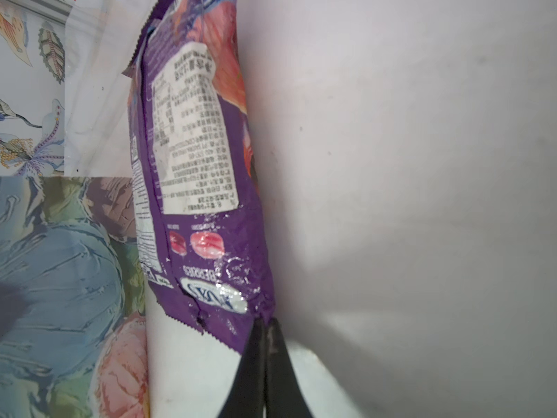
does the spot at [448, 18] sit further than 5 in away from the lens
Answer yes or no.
no
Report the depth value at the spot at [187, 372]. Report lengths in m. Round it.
0.16
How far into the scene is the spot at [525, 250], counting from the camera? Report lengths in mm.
59
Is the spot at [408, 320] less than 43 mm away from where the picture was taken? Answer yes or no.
no
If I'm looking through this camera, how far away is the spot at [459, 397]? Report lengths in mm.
69
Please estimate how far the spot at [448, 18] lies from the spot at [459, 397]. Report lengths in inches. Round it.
4
